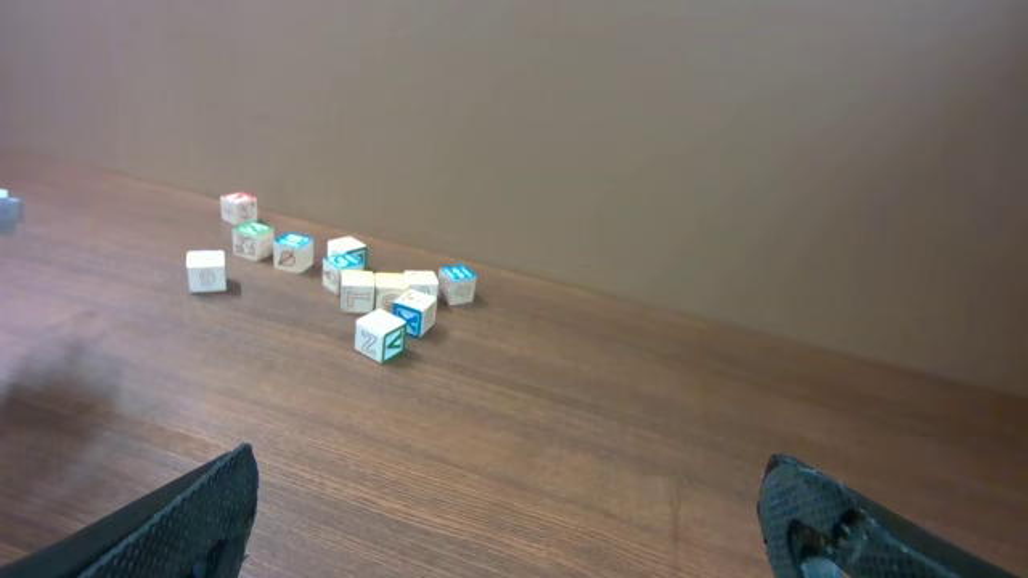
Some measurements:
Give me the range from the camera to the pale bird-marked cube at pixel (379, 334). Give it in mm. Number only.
419
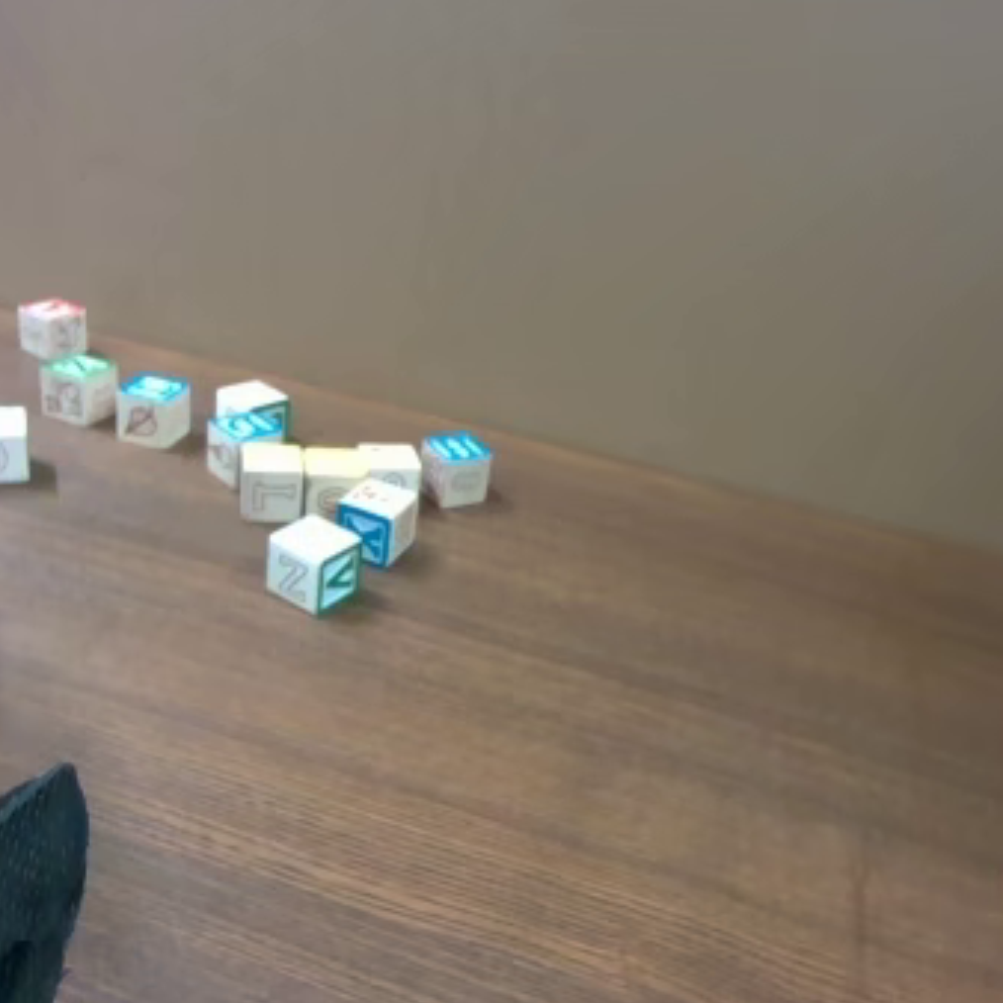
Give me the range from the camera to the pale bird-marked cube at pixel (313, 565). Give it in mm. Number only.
419
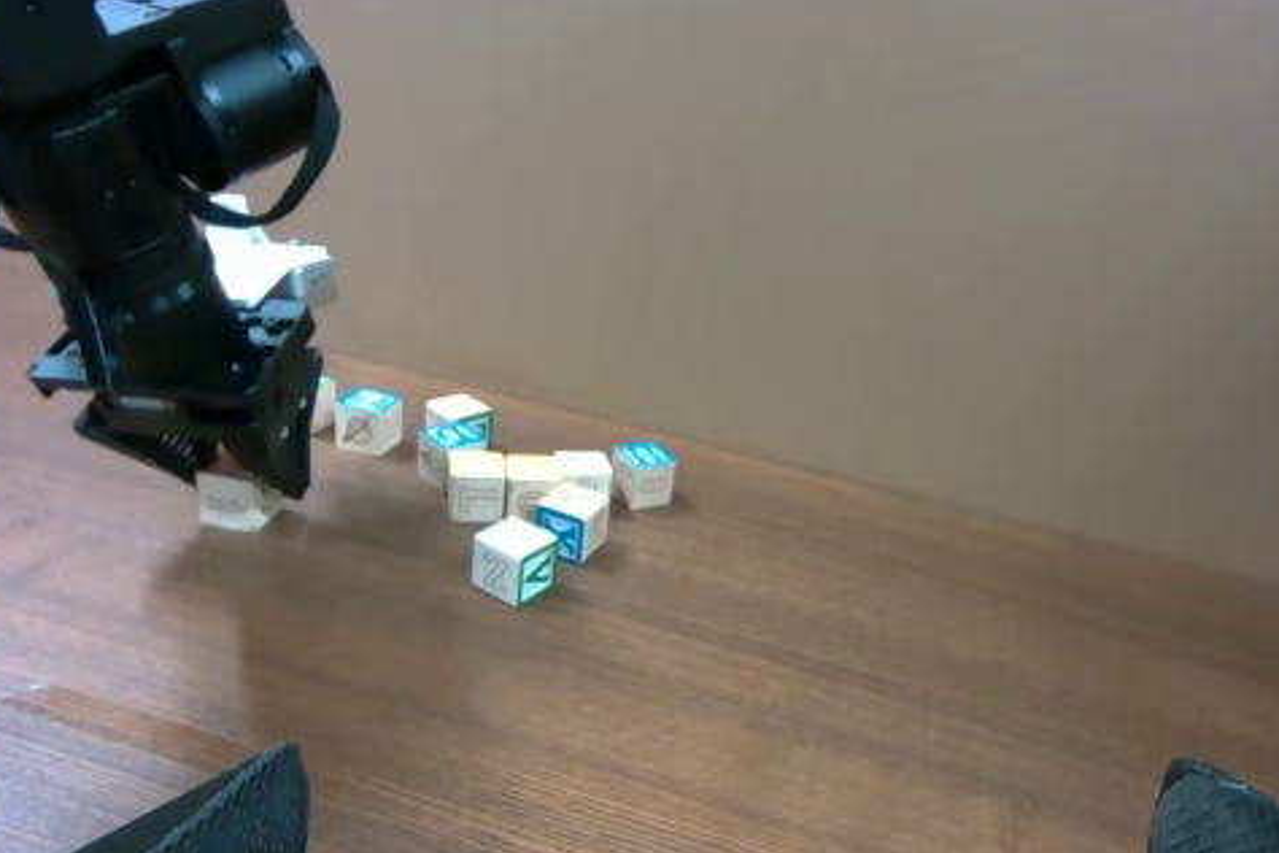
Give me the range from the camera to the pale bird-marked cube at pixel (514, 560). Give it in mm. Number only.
419
